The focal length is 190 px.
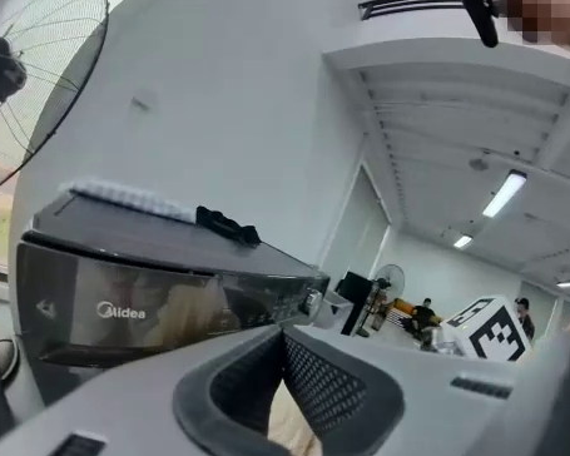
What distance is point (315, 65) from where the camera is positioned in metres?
1.183

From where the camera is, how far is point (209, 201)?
3.172 feet

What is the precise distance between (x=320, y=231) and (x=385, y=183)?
1973 mm

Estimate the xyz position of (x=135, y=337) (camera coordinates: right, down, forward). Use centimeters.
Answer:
(-15.3, 11.2, 14.7)

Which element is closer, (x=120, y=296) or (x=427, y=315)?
(x=120, y=296)

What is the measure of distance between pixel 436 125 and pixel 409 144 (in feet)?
1.721

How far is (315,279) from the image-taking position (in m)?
0.418

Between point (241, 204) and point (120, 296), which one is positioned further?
point (241, 204)

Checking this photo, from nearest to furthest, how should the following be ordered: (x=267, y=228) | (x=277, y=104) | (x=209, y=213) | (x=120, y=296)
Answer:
(x=120, y=296) < (x=209, y=213) < (x=277, y=104) < (x=267, y=228)

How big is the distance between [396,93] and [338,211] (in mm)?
1353

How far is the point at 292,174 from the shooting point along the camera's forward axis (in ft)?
4.486

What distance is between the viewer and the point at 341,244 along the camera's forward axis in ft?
8.896

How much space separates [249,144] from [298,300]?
0.943 metres

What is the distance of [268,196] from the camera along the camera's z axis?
1.262m

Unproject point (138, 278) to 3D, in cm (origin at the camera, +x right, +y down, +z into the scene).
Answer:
(-13.6, 4.6, 14.6)

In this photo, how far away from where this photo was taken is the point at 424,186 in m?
2.772

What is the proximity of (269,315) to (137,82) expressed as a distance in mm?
975

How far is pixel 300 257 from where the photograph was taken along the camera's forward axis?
176.8 centimetres

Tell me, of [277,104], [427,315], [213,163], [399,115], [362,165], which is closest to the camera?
[213,163]

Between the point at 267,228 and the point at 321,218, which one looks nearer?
the point at 267,228

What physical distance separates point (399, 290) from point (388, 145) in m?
2.323

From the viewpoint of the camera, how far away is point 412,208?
379.8 centimetres

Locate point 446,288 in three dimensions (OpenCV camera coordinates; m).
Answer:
(4.312, 1.576, 4.034)
